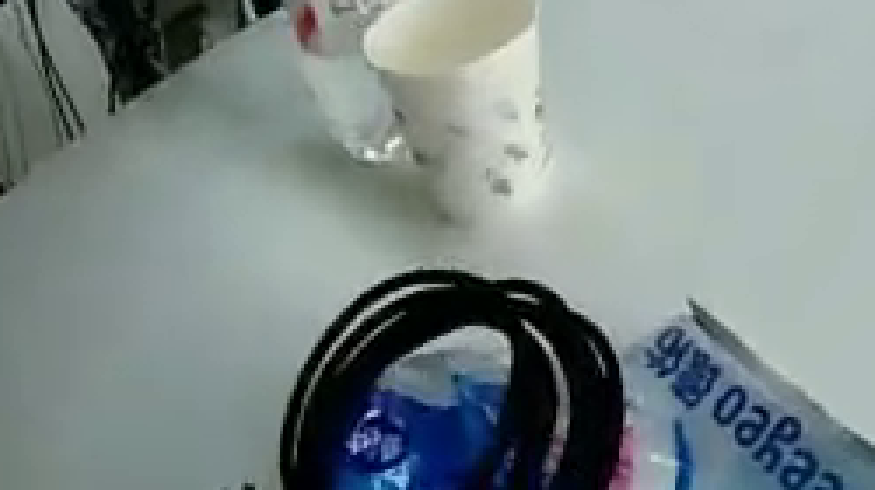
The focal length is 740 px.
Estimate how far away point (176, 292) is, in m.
0.314
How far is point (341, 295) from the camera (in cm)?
29.0
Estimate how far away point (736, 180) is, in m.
0.293
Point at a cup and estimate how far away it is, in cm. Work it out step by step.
Position in the image: (474, 103)
Edges: (398, 109), (537, 98)
Size in the image = √((537 - 398)² + (109 - 98)²) = 139 px
Real size ≈ 5.0 cm
Depth = focal length · real size / size in the image = 740 · 5.0 / 139 = 26.6 cm
